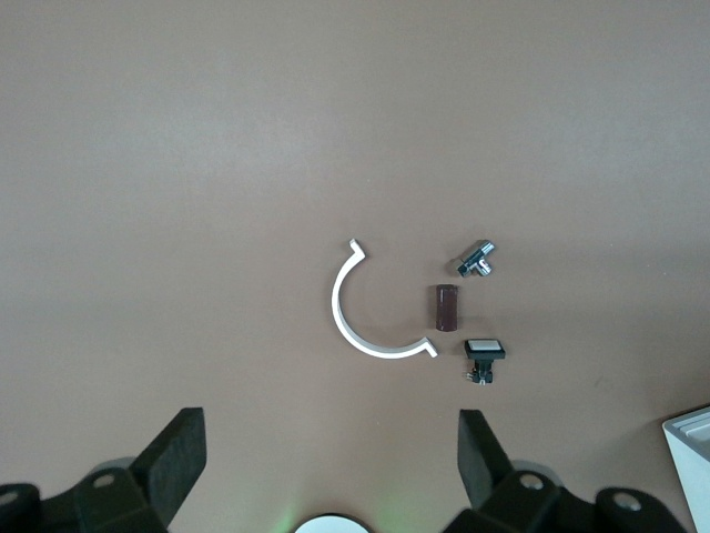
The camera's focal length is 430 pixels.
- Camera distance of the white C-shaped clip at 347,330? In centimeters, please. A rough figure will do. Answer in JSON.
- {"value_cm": 61}
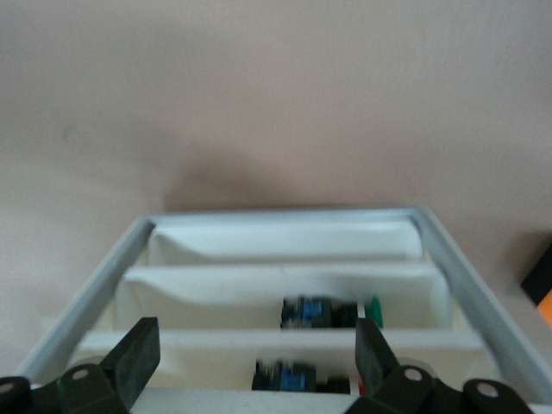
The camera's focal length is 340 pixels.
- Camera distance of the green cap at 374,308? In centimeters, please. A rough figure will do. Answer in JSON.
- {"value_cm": 26}
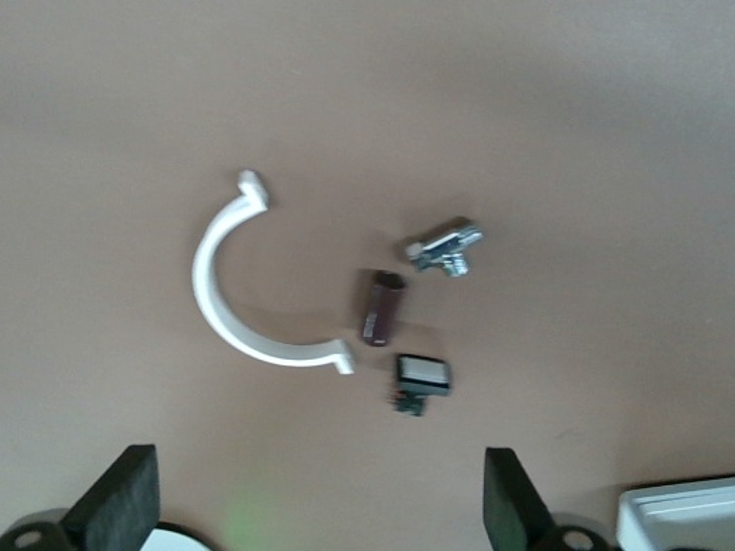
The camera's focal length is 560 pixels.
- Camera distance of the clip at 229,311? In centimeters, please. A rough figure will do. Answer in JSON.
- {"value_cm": 49}
